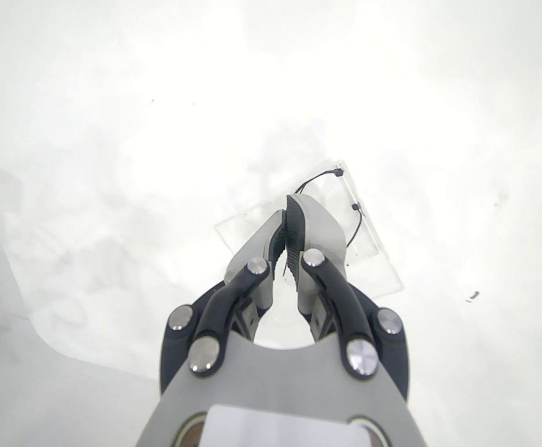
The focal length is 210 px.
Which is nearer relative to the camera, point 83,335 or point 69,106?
point 69,106

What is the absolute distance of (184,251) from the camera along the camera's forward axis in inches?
8.32

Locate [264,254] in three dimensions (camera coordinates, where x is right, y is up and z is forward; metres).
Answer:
(-0.002, -0.013, 0.091)

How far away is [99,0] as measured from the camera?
0.141 metres

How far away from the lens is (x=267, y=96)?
0.464 ft

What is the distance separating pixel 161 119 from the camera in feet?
0.542

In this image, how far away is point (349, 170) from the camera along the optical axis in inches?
5.85

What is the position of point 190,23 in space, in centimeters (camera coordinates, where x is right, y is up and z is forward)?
(-5.4, 13.6, 13.5)

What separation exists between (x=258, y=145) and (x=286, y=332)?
7.32 inches

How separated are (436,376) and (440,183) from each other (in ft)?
0.630

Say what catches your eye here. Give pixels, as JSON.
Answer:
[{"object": "clear plastic plate", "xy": [374, 267]}, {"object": "thin black zip tie strand", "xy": [287, 267]}]

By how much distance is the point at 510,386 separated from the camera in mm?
188

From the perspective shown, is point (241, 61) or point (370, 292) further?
point (370, 292)

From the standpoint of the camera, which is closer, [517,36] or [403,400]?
[403,400]

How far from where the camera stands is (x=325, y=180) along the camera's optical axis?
155mm

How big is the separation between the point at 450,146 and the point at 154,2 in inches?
8.80

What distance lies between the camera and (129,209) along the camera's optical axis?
8.08 inches

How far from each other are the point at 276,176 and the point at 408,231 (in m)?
0.113
